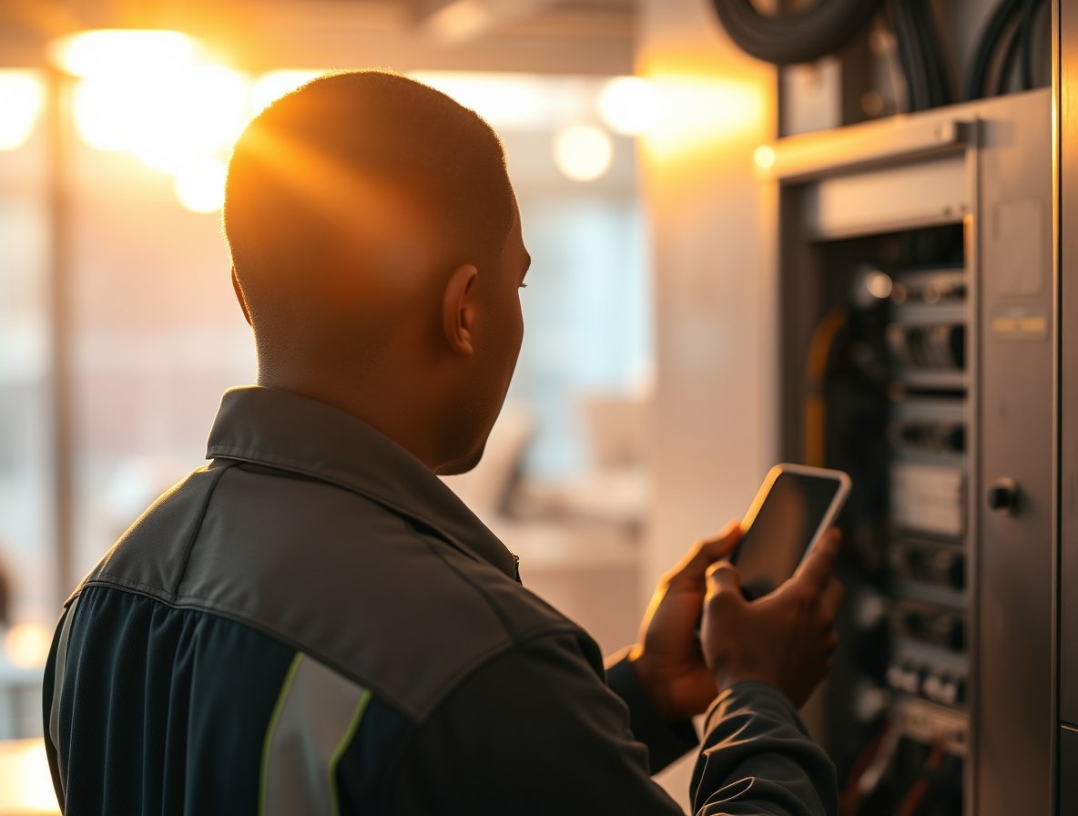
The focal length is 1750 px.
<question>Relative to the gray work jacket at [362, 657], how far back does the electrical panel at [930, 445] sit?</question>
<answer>Roughly 0.76 meters.</answer>
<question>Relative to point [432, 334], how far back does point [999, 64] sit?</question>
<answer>Roughly 0.51 meters.</answer>
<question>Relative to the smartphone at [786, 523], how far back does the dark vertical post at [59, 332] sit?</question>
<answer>Roughly 2.91 meters.</answer>
